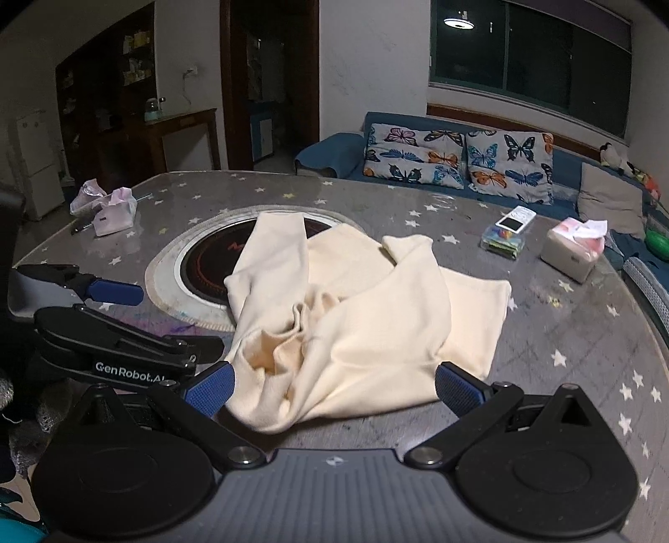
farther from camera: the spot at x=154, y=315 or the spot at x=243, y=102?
It would be the spot at x=243, y=102.
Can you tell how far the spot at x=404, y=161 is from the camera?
Looks like 1.71 m.
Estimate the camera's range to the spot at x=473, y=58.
It's roughly 1.94 m from the lens.
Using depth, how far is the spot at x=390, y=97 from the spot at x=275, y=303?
About 2.12 m, straight-line.
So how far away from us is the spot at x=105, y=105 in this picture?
It's about 2.58 m away.
